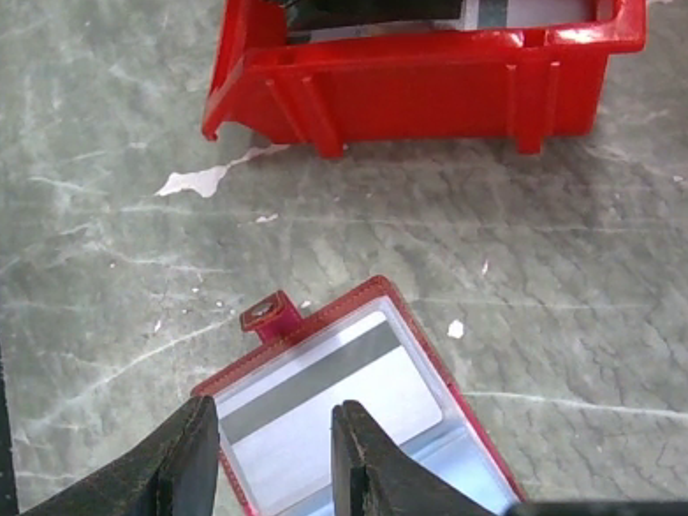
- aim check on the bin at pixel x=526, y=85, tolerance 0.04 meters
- No
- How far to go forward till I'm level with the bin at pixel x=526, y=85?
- About 0.15 meters.
